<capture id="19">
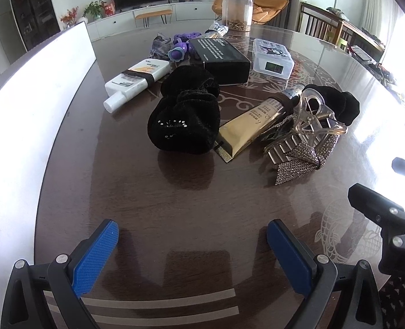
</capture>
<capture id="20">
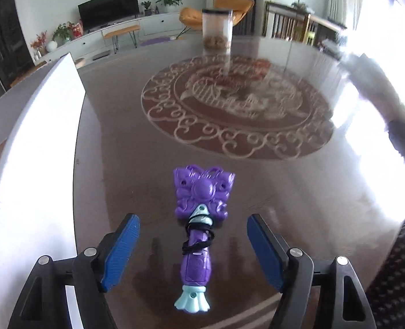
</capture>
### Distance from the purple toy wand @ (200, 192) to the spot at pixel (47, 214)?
133 mm

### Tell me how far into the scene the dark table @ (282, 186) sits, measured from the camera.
170 mm

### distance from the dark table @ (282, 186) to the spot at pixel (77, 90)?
353 mm

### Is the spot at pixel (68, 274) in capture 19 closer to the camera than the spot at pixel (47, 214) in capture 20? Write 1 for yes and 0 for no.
1

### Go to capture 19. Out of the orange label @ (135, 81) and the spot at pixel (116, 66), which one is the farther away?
The spot at pixel (116, 66)

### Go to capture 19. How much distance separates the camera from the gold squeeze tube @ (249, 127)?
148 mm

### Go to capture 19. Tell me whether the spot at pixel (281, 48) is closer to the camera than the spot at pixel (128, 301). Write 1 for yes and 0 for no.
0

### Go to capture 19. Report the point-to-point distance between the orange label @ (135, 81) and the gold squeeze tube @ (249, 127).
138 mm

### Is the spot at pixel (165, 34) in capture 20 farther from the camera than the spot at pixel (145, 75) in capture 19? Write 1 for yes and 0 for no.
1

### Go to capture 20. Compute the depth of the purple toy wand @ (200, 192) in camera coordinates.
140 mm

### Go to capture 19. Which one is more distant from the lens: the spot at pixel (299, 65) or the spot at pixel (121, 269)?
The spot at pixel (299, 65)

